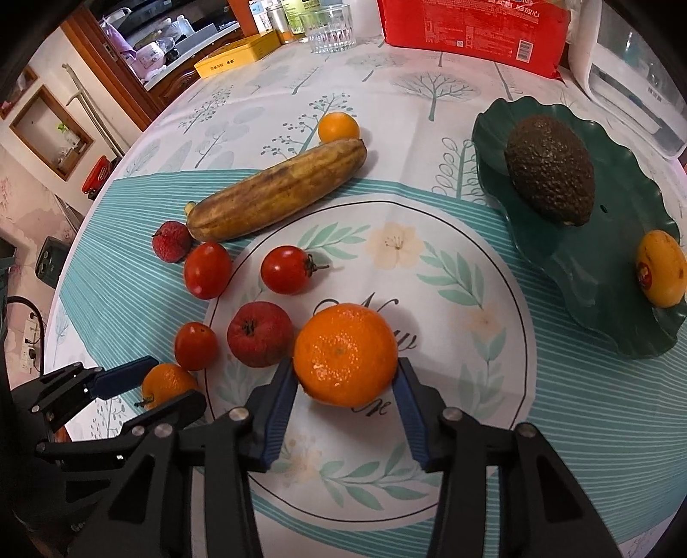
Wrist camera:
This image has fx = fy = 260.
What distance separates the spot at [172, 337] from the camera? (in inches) About 6.3 inches
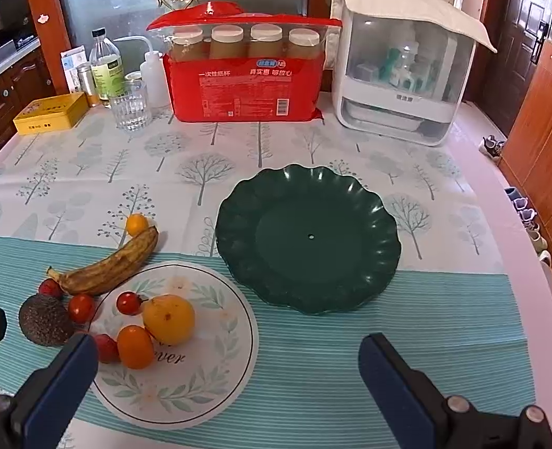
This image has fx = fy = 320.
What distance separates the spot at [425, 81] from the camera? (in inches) About 20.3 inches
